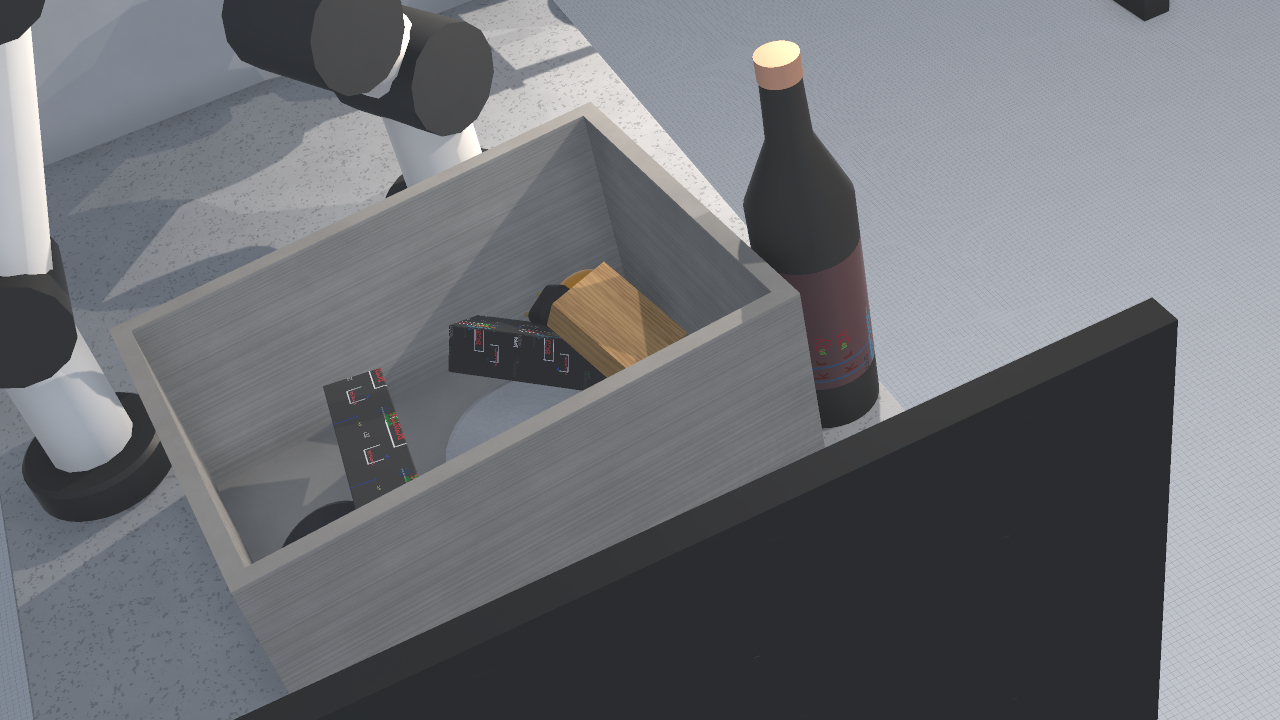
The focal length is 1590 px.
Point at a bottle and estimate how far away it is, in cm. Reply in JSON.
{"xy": [812, 237], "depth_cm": 105.0}
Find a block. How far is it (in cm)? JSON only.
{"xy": [611, 322], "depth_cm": 110.5}
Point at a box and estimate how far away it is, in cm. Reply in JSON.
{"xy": [369, 436], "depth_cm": 109.2}
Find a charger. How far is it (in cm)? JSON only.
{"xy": [545, 303], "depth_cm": 119.4}
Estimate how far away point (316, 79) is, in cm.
121.0
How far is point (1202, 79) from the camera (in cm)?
283.7
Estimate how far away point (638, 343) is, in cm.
110.0
